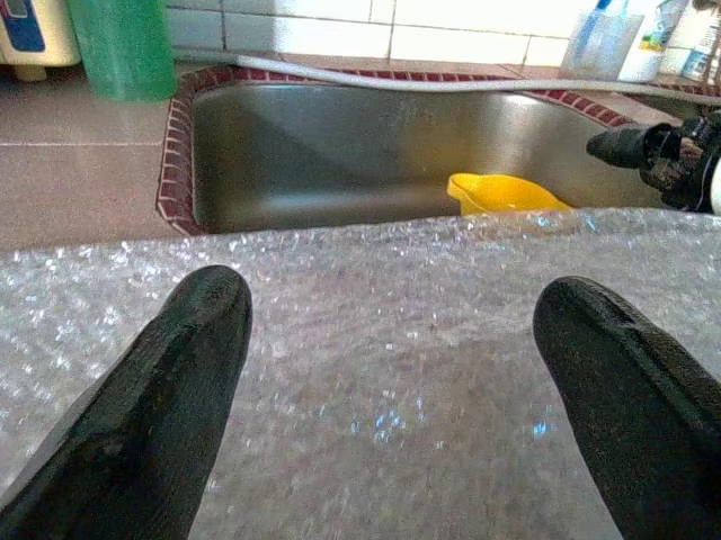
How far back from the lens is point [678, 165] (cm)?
Around 30.0 cm.
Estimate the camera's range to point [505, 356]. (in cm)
Around 13.9 cm.
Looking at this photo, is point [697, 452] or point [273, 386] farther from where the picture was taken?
Point [273, 386].
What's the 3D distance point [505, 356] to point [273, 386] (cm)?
Around 7.0 cm.
